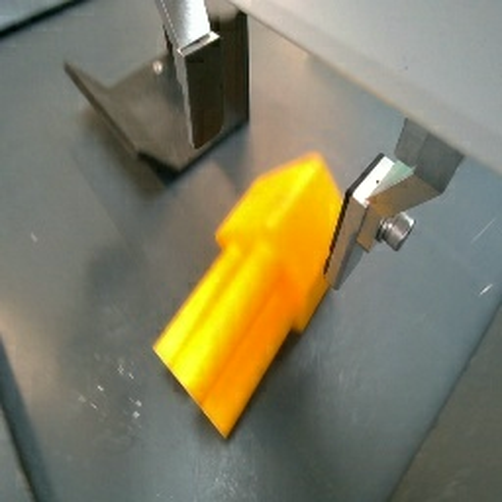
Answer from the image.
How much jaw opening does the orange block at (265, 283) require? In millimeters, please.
55

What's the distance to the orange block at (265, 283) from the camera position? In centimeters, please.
14.1

